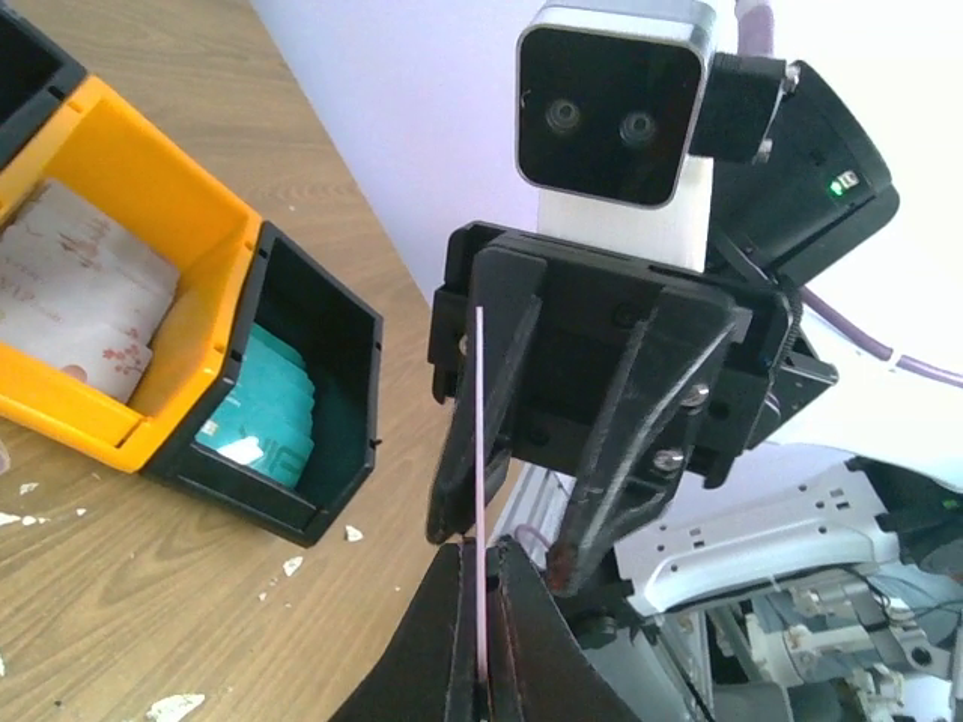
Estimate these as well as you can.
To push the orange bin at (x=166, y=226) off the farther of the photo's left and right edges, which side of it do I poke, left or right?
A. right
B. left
B.
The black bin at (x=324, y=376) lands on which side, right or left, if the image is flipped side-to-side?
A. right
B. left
A.
